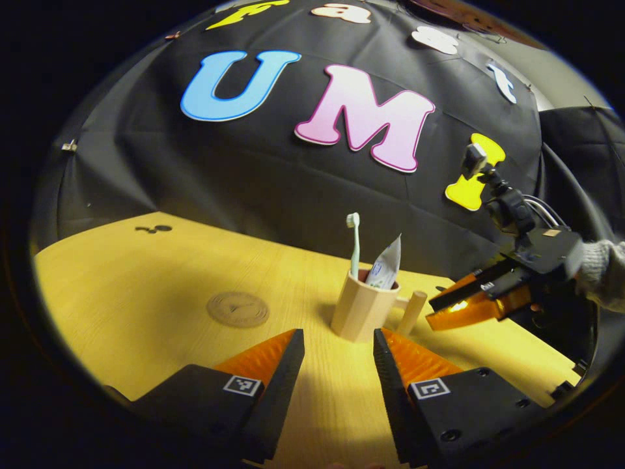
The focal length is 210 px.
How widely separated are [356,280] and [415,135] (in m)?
0.511

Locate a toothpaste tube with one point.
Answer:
(385, 264)

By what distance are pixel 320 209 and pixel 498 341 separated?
618mm

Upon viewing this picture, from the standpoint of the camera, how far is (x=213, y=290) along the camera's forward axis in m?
0.307

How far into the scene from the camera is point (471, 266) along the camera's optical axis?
0.660 metres

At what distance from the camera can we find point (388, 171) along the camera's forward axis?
53.1 centimetres

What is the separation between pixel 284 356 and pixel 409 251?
0.643m

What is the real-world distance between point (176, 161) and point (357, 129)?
0.552 meters

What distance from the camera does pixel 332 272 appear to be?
1.701ft

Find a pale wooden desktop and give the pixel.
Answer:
[142,286]

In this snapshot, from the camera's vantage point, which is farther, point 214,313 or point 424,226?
point 424,226

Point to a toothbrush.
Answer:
(355, 245)

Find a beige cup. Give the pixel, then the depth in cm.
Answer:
[362,314], 24.2 cm

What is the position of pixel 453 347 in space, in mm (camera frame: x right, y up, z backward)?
(243, -231, -255)

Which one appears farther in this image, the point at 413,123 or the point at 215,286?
the point at 413,123

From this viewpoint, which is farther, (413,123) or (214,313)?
(413,123)

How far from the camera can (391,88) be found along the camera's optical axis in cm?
42.8

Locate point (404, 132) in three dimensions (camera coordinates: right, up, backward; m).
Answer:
(0.247, 0.332, -0.482)

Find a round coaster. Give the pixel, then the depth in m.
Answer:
(237, 309), 0.280 m

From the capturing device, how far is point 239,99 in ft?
1.413

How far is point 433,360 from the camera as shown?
8.0cm

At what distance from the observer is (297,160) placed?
0.527m
